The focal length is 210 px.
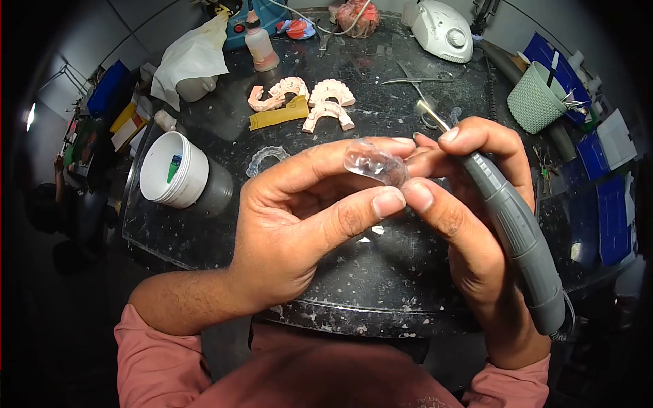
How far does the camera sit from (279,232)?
4.48 inches

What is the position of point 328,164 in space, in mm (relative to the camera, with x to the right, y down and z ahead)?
(-2, -21, 100)

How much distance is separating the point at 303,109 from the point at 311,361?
348 millimetres

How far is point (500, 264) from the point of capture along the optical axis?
3.44 inches

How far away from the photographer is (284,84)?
259 mm

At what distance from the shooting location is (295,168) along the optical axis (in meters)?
0.104

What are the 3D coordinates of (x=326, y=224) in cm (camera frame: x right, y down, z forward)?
(-0.3, 0.9, 10.5)

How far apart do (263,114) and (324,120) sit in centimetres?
8.5

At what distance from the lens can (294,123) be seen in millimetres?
255

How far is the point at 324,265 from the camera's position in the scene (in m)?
0.218

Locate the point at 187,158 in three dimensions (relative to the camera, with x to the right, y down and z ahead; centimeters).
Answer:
(-17.0, -5.7, 19.8)

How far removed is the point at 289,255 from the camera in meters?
0.106

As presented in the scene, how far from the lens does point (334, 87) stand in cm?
25.2

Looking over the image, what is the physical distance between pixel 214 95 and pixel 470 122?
385mm

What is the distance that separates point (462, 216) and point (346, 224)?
0.198 ft

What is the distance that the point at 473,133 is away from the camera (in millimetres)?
76

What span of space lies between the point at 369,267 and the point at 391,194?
13.7cm
